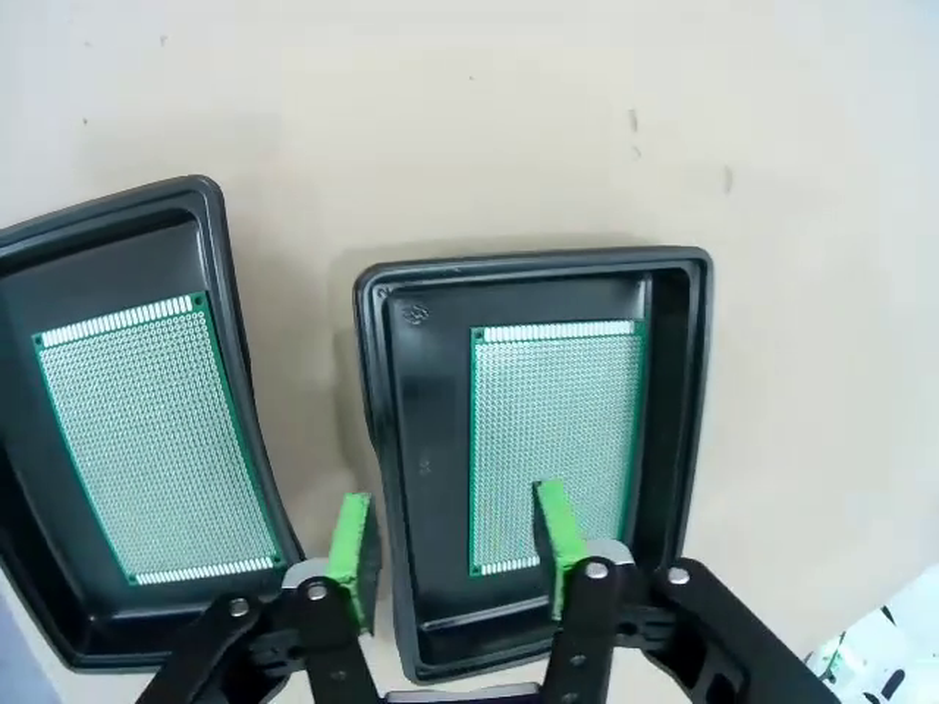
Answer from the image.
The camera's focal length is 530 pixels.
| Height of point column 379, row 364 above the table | 1.2 inches |
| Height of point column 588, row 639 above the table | 5.3 inches |
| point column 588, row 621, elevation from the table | 5.1 inches |
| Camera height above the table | 7.7 inches |
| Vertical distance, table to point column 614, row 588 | 4.9 inches |
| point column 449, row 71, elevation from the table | 0.0 inches |
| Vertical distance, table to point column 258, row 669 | 4.5 inches |
